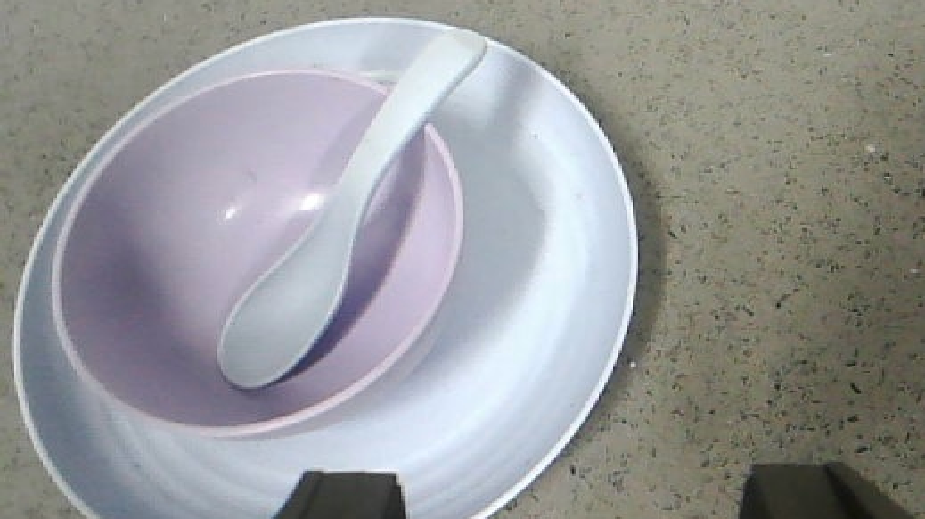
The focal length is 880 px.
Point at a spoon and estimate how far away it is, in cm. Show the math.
Pixel: (341, 200)
Endpoints: (233, 382), (483, 39)
Size in pixels = sqrt((483 - 233)**2 + (382 - 39)**2) = 424 px
Real size ~ 15.0 cm
Depth = focal length * real size / size in pixels = 880 * 15.0 / 424 = 31.1 cm
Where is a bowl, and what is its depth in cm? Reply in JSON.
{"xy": [163, 200], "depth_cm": 32.5}
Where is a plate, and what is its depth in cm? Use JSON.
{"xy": [537, 345], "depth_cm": 32.2}
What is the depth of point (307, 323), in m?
0.318
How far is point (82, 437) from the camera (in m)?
0.307
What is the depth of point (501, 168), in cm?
35.4
